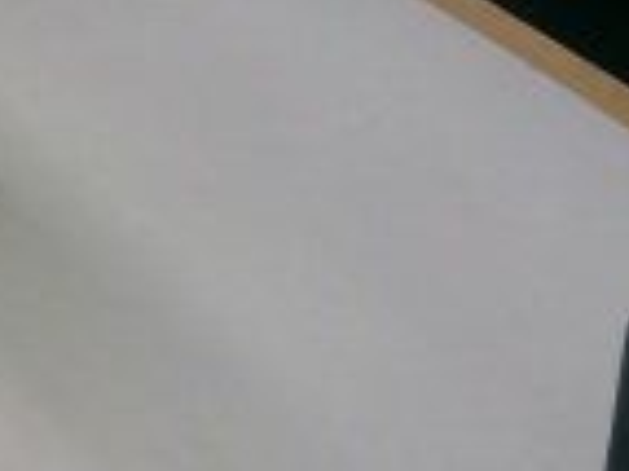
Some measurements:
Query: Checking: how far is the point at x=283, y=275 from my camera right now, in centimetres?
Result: 28.7
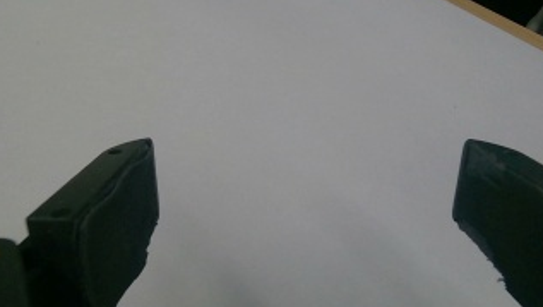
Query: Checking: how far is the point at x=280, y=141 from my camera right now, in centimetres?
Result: 19.9
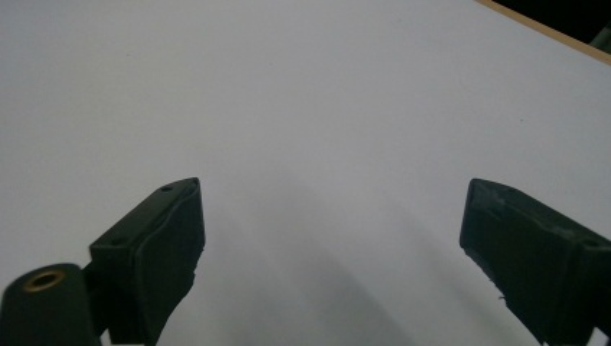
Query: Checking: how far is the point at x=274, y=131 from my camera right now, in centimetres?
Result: 17.4
